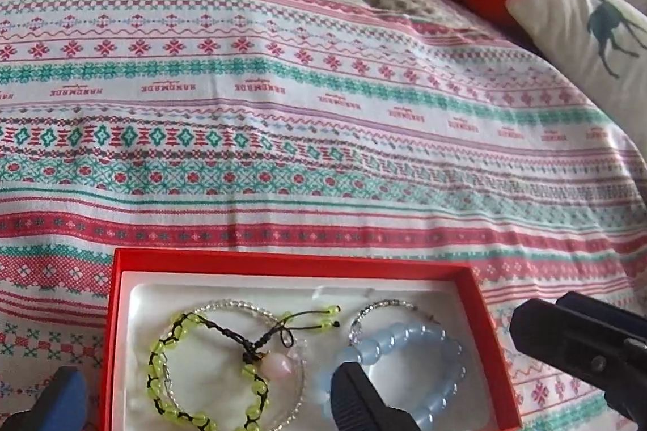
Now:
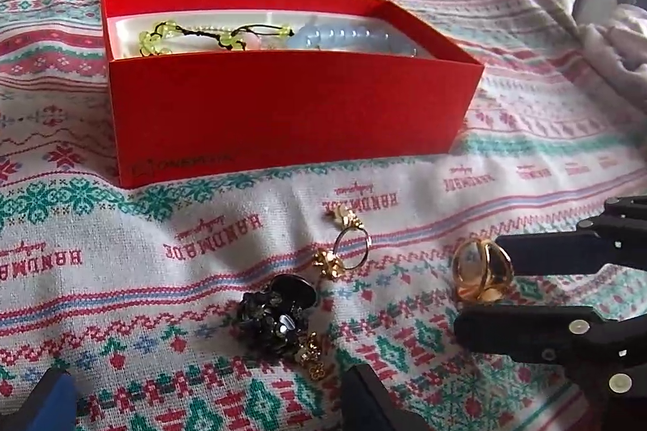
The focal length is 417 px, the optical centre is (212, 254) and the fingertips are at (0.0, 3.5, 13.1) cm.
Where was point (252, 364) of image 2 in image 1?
out of view
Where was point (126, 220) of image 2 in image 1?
out of view
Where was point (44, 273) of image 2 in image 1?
out of view
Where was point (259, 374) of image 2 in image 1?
out of view
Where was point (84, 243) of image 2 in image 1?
out of view
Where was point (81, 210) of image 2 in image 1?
out of view
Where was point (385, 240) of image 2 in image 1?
out of view
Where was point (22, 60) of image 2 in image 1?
[31, 258]
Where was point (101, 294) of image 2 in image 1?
out of view
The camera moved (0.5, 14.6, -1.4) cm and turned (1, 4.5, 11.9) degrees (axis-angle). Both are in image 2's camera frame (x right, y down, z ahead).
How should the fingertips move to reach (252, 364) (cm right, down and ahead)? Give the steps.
In image 1: out of view, so can't triangulate
Depth by eye ≈ 12.5 cm
Right of the camera = (x − centre x) × depth ÷ focal length = (252 − 212) × 12.5 ÷ 417 = 1.2 cm
Down from the camera = (y − centre y) × depth ÷ focal length = (364 − 254) × 12.5 ÷ 417 = 3.3 cm
From the fingertips = (right, down, depth) − fingertips = (1.2, 3.3, 12.5) − (0.0, 3.5, 13.1) = (1.2, -0.2, -0.6) cm
Between the fingers? yes
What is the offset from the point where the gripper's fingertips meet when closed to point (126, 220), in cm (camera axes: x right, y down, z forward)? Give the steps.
In image 1: out of view, so can't triangulate
Depth by eye ≈ 15.1 cm
Right of the camera = (x − centre x) × depth ÷ focal length = (126 − 212) × 15.1 ÷ 417 = -3.1 cm
Down from the camera = (y − centre y) × depth ÷ focal length = (220 − 254) × 15.1 ÷ 417 = -1.2 cm
From the fingertips = (right, down, depth) − fingertips = (-3.1, -1.2, 15.1) − (0.0, 3.5, 13.1) = (-3.1, -4.7, 2.0) cm
Between the fingers? no
